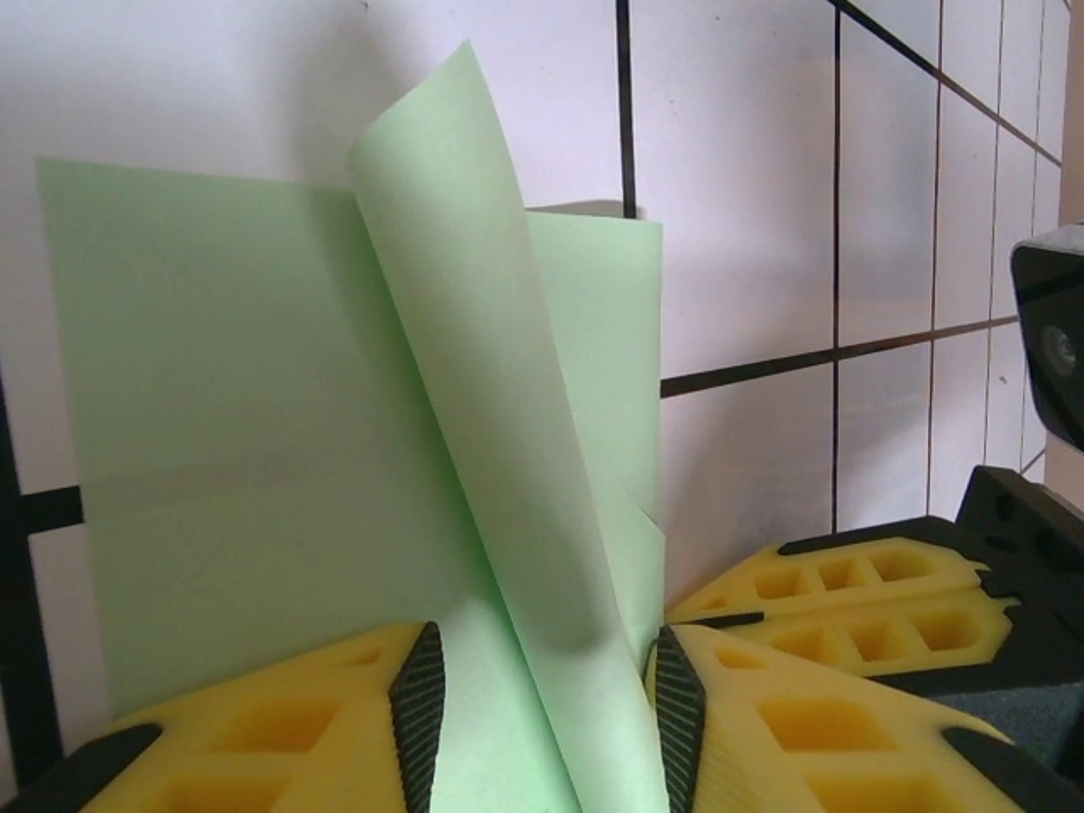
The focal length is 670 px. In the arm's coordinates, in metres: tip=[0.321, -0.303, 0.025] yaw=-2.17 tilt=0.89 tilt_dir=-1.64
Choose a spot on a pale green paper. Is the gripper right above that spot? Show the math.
Pale green paper: at (431, 168)
Where the gripper would land: (469, 623)
Gap right in the image: about -0.016 m
Gap up in the image: about 0.066 m
Image right, in the arm's axes = (cos(yaw), sin(yaw)) = (cos(-2.17), sin(-2.17)) = (-0.564, -0.826)
Image up, in the arm's axes = (-sin(yaw), cos(yaw)) = (0.826, -0.564)
Move = gap right * image right + gap up * image up = -0.016 * (-0.564, -0.826) + 0.066 * (0.826, -0.564) = (0.064, -0.024) m
Goal = tip + move = (0.321, -0.303) + (0.064, -0.024) = (0.385, -0.327) m
Length of the move = sqrt(0.064^2 + (-0.024)^2) = 0.068 m
Lined up (within 0.02 m)? 0.068 >= 0.02, so no
